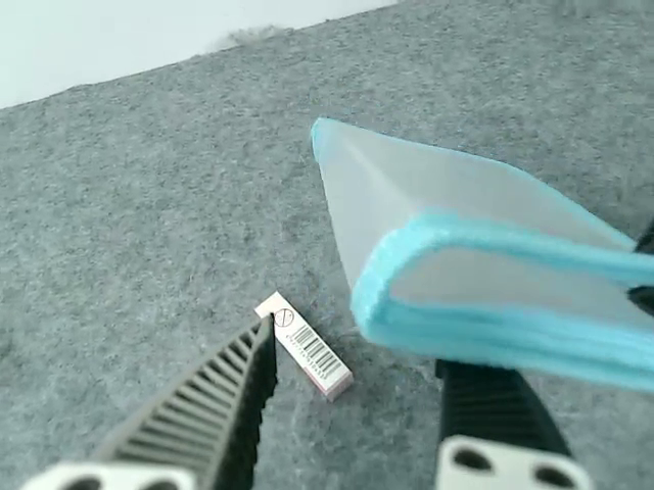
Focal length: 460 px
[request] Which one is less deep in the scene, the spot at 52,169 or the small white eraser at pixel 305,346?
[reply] small white eraser at pixel 305,346
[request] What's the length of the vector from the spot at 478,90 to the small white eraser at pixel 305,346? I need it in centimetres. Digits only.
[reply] 25.0
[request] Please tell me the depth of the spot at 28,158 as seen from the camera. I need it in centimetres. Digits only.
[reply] 36.8
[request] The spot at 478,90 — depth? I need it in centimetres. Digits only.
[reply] 35.9
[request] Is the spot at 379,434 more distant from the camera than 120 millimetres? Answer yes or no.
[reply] Yes
